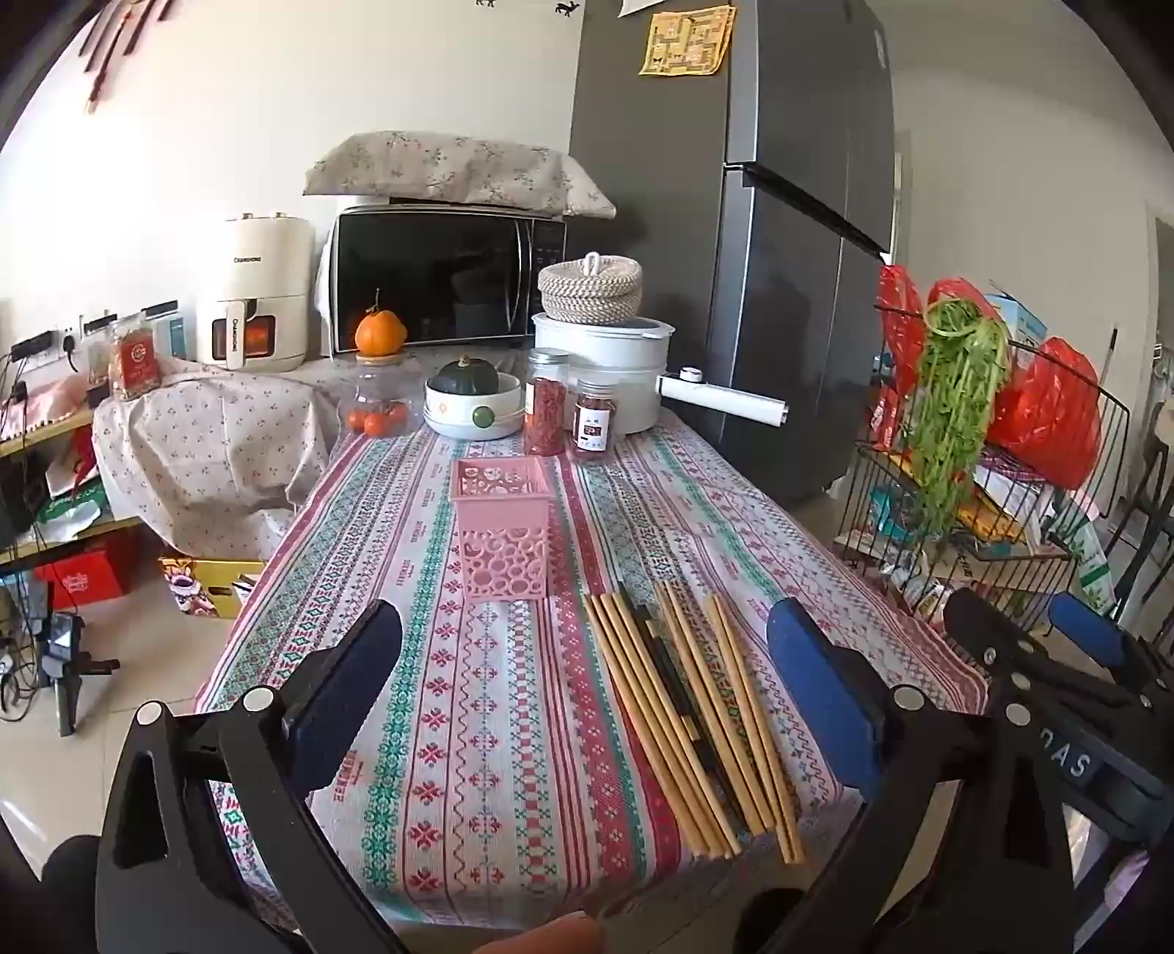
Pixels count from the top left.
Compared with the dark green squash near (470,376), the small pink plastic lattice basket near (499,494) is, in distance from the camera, closer.
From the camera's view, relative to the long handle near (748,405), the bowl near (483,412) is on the left.
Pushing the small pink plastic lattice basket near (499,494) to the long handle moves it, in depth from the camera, farther
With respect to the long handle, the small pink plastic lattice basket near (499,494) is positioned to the left in the frame.
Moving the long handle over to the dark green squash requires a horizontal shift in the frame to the left.
